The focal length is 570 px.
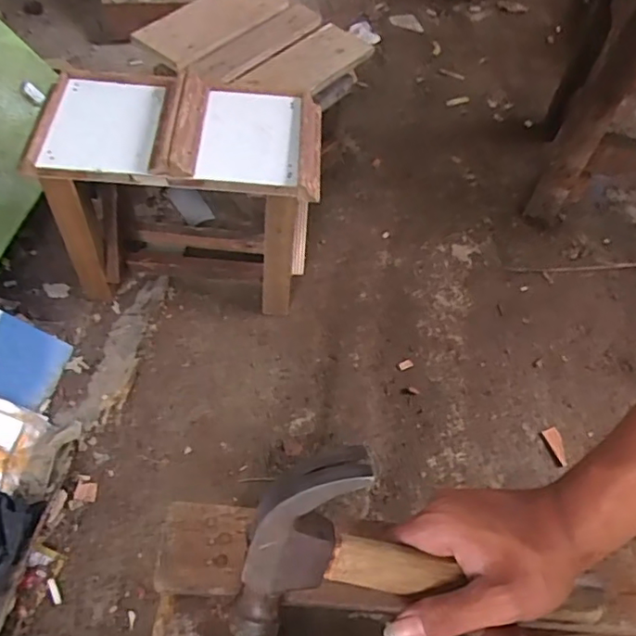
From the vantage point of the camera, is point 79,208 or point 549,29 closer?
point 79,208

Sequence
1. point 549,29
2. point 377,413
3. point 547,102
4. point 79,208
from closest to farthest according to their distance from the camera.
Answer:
point 79,208
point 377,413
point 547,102
point 549,29

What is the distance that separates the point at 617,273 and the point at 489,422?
422 millimetres

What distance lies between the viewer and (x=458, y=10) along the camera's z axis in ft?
5.05

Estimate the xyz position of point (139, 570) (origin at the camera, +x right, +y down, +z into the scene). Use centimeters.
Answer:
(-23.6, 33.4, 76.0)

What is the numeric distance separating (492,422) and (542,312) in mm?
245

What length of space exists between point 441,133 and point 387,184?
0.22 meters

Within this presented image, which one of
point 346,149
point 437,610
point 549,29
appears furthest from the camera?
point 549,29

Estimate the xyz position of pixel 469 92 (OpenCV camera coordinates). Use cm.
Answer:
(35.4, -52.8, 134.3)

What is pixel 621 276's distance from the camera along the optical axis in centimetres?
107.5

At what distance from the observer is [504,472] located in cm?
85.6

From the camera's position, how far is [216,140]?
748mm

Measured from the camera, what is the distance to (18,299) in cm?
94.1

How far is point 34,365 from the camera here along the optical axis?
2.869 feet

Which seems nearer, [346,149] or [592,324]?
[592,324]

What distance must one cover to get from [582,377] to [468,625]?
74.3cm

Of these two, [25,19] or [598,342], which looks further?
[25,19]

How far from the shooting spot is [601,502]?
312 mm

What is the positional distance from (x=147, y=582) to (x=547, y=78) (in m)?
1.32

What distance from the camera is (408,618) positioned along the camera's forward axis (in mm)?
322

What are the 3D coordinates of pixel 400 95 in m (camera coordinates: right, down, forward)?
(0.189, -0.507, 1.310)

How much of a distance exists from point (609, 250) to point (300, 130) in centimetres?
67.9

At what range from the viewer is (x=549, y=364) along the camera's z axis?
3.174ft
